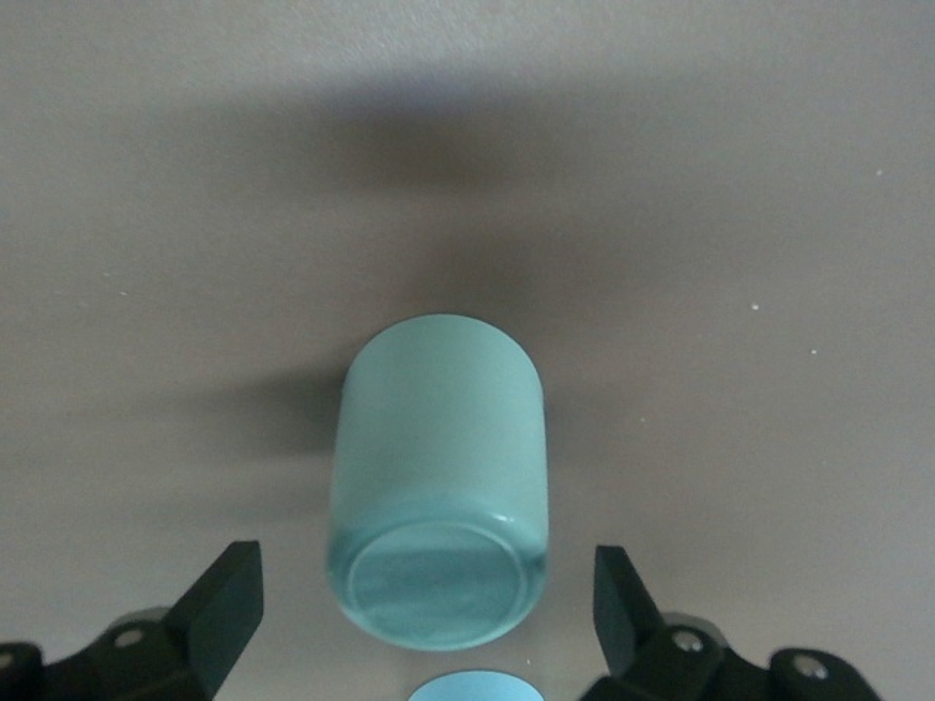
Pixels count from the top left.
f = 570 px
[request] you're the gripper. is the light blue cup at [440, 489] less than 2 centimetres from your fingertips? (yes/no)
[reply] no
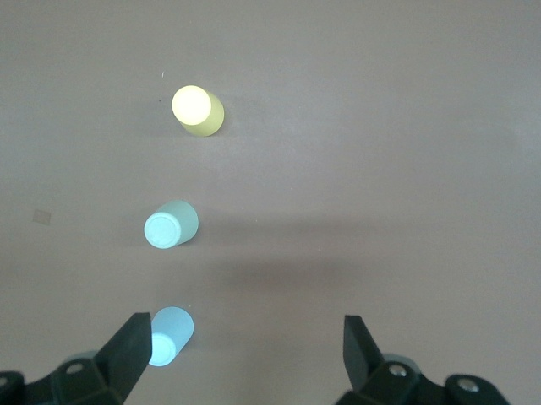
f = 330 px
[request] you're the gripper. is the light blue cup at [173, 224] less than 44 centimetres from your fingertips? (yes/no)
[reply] yes
